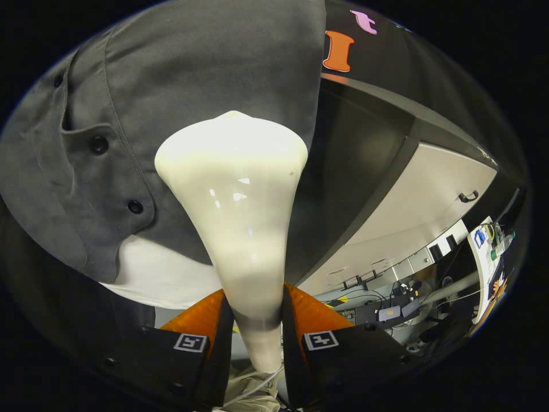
From the look of it, the surface at (156, 236) is 175 millimeters from the camera.
Between the surface at (213, 343) and the surface at (408, 183), the one that comes first in depth is the surface at (213, 343).
In terms of distance to the camera, between the surface at (251, 228) and the surface at (166, 261) the larger belongs to the surface at (166, 261).
From the surface at (408, 183) to the surface at (166, 261) it is 286 millimeters.
The surface at (394, 145) has a depth from the camera of 96 millimeters.
The 3D distance between the surface at (394, 145) and the surface at (213, 343) comes to 161 millimeters.
Looking through the camera, the surface at (202, 327) is about 72 millimeters away.
